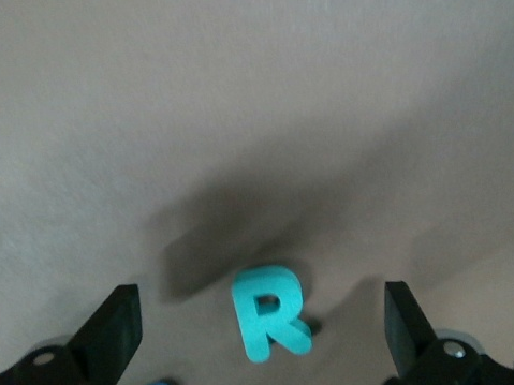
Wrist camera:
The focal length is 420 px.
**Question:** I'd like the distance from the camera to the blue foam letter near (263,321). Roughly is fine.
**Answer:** 16 cm

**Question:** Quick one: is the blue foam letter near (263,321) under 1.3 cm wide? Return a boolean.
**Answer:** false

